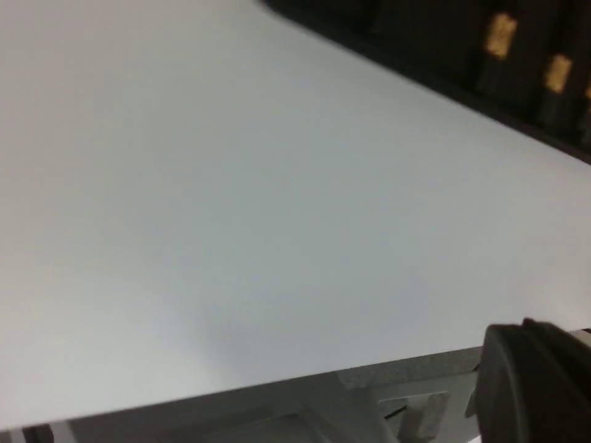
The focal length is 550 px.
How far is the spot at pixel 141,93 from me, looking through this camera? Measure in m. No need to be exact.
~0.21 m
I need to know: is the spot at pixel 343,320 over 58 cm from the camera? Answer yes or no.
no
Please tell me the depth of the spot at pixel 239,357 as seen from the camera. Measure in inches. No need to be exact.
~11 in
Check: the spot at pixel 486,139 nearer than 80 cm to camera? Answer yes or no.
yes
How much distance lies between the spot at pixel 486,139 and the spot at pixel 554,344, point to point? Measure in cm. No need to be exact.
~25 cm
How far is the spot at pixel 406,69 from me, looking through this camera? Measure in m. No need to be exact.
~0.27 m
